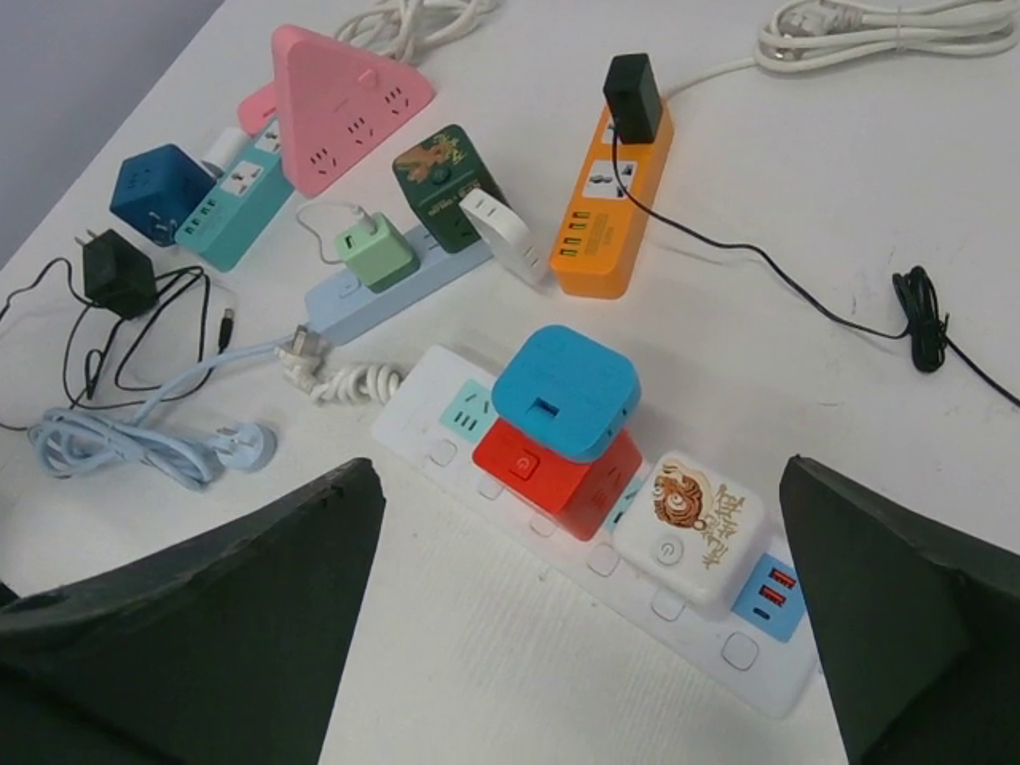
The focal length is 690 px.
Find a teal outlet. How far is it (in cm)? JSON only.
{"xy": [238, 207], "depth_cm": 58.7}
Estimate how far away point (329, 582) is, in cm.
11.9
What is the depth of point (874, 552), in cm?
10.3
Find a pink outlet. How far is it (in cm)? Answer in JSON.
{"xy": [351, 94], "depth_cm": 56.8}
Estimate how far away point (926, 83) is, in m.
0.479
